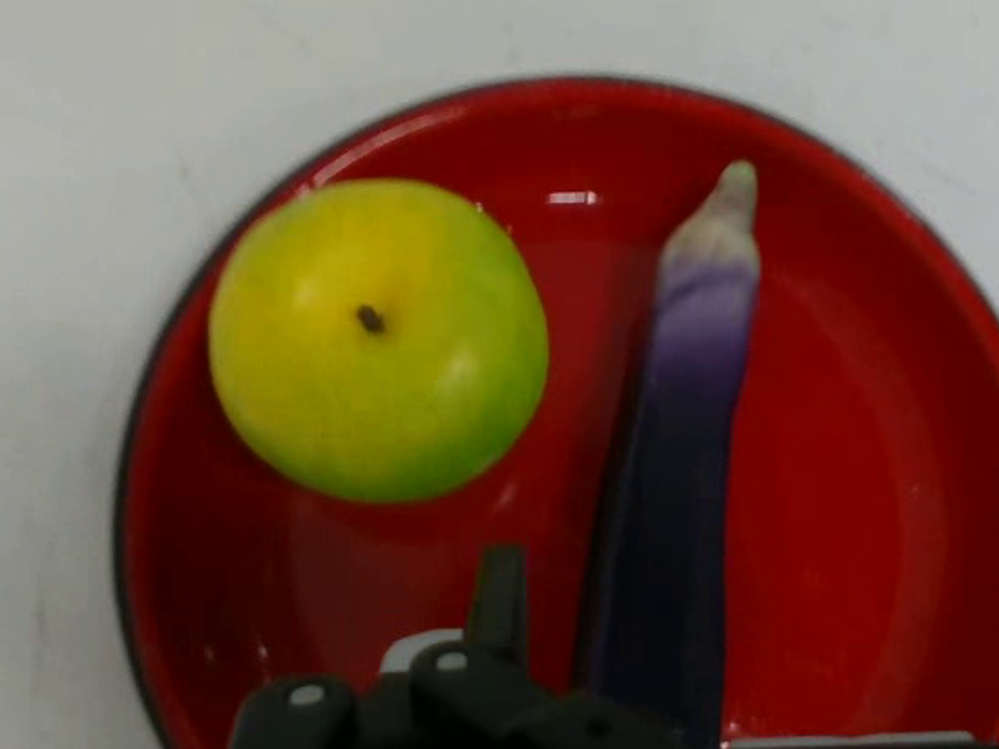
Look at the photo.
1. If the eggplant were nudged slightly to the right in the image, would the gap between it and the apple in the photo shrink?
no
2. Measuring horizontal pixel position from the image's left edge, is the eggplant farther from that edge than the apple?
yes
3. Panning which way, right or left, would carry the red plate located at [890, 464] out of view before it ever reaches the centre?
left
